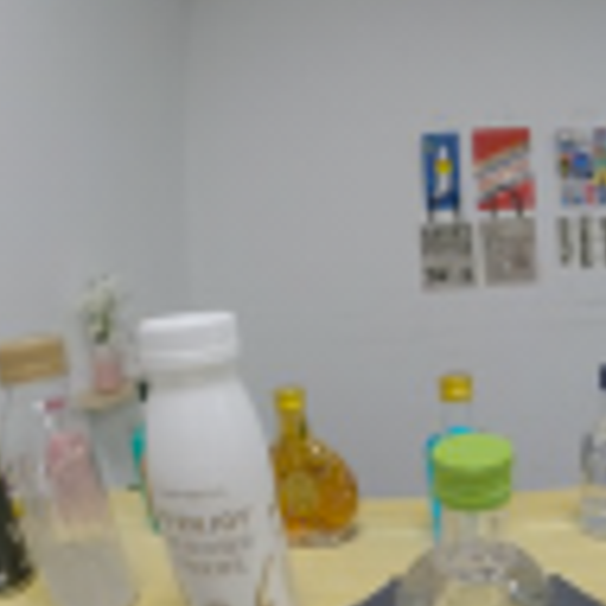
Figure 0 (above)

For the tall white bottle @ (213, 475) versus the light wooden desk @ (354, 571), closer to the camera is the tall white bottle.
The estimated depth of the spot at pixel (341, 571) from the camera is 282 mm.
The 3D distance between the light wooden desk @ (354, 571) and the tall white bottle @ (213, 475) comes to 129 mm.
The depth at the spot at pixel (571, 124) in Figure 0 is 1766 mm.
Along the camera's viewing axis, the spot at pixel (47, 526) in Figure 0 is 232 mm out.
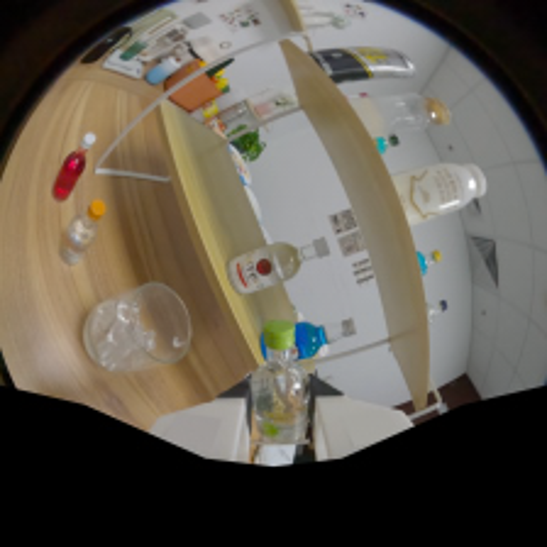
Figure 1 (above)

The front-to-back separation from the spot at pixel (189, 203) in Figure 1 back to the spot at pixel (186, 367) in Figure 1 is 121 mm.
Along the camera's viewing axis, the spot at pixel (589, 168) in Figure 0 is 1761 mm out.
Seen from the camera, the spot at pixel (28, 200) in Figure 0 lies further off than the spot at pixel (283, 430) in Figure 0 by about 1026 mm.
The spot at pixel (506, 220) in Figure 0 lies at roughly 1864 mm from the camera.
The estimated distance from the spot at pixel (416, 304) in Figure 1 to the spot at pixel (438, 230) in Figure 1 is 2205 mm.
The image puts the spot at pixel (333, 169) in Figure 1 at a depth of 1763 mm.
